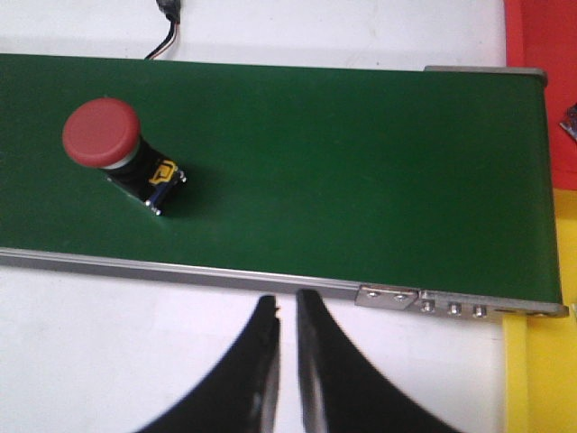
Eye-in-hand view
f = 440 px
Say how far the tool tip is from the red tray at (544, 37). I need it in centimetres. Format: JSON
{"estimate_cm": 38.5}

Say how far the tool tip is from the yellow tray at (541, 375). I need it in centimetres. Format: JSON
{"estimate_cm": 25.4}

